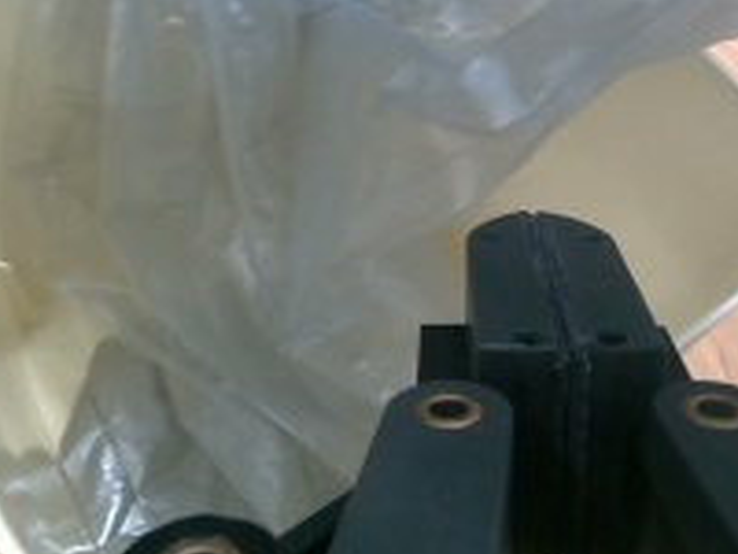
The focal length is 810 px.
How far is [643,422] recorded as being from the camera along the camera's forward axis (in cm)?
7.1

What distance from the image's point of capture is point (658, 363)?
0.250 ft

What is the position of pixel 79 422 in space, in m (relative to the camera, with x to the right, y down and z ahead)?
(-0.086, 0.044, 0.257)

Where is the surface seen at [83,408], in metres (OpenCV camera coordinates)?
(-0.086, 0.040, 0.259)

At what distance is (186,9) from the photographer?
16.3cm

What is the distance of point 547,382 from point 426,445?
0.70 inches

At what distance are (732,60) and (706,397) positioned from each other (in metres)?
0.378

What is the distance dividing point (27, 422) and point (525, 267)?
0.686ft

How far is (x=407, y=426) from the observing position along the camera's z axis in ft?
0.227

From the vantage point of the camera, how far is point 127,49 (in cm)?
16.9

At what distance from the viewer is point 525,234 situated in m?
0.107

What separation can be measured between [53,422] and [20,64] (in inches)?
4.39

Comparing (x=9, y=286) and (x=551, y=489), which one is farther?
(x=9, y=286)

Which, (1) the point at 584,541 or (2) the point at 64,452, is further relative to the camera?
(2) the point at 64,452

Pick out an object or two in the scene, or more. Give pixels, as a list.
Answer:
- bag [293,120]

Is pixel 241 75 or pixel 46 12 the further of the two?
pixel 46 12

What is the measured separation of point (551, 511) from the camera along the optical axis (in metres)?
0.080

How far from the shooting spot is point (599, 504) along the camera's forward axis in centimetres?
7.9
